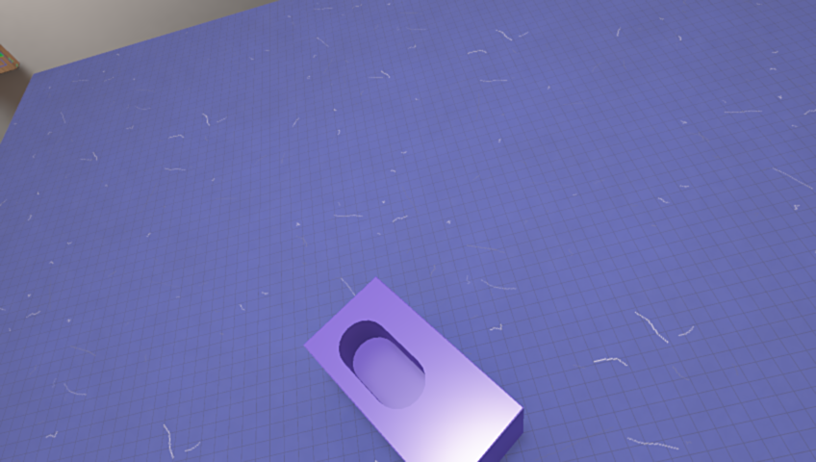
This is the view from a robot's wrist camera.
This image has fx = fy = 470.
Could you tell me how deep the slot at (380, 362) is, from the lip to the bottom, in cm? 2.7
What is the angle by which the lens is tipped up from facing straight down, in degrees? 35
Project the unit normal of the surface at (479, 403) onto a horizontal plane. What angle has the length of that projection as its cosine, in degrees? 90
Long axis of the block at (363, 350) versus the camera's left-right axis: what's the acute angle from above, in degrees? 46
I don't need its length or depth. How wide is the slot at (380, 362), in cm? 2.8
